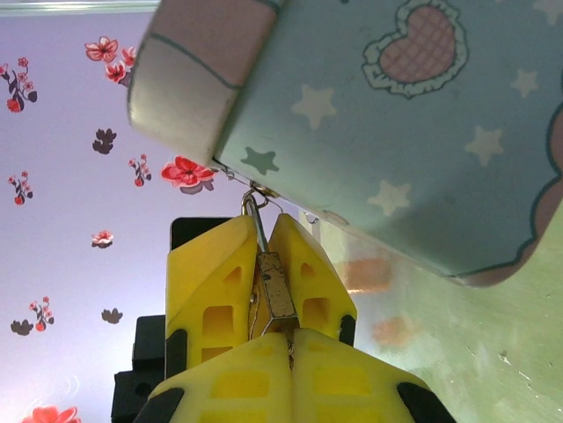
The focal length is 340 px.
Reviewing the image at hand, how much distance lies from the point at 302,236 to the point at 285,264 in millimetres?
10

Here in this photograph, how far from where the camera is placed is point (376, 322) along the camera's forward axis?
0.313 meters

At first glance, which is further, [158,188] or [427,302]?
[158,188]

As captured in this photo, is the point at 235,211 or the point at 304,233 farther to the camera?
the point at 235,211

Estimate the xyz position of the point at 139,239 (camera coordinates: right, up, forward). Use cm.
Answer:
(-31.0, -5.8, 73.2)

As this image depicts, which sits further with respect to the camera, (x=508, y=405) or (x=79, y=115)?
(x=79, y=115)

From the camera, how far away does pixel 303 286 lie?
108mm

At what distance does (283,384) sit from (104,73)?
0.846 m

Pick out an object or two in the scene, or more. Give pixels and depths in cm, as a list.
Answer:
- tiny brass padlock (274, 295): 9.5 cm

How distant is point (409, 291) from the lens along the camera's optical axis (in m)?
0.245

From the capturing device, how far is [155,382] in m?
0.139

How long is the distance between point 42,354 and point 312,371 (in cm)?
84.6

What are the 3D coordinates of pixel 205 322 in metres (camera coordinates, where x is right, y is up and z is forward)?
(-0.024, -0.033, 0.103)

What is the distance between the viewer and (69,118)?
2.382 feet

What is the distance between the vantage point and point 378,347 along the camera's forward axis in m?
0.316

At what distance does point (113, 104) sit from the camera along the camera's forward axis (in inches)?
29.03

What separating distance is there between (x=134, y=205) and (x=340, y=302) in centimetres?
71.0

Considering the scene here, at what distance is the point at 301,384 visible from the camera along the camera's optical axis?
0.064 m
